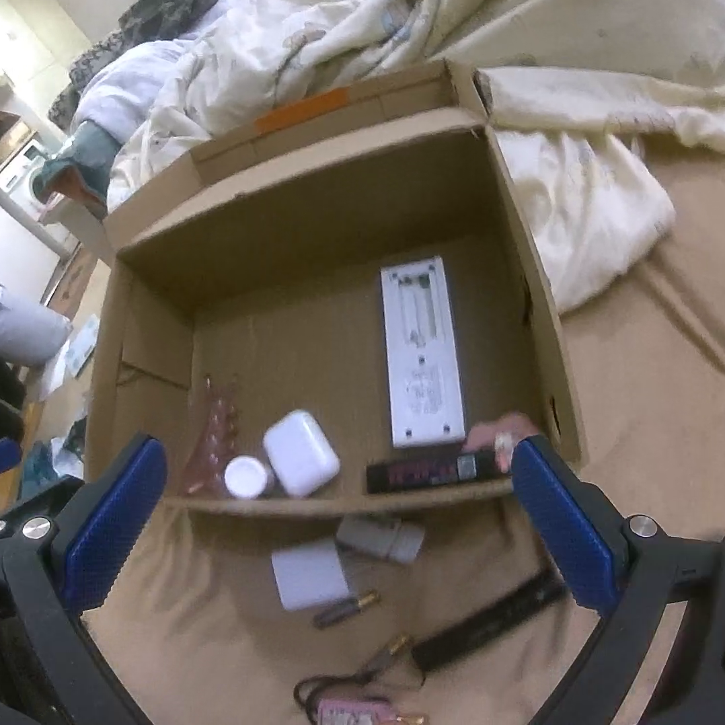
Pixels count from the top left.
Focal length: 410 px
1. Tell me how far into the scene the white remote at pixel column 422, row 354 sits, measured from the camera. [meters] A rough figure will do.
Somewhere near 0.25 m.
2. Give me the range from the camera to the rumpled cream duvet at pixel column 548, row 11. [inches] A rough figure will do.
11 in from the camera.
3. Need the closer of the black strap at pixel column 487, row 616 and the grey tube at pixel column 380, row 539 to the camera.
Looks like the black strap.
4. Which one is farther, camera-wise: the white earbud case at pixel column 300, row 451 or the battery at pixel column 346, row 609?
The more distant is the white earbud case.
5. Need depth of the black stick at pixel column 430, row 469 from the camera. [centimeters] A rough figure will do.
Roughly 22 cm.
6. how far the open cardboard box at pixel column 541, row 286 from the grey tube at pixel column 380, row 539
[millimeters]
roughly 154 mm
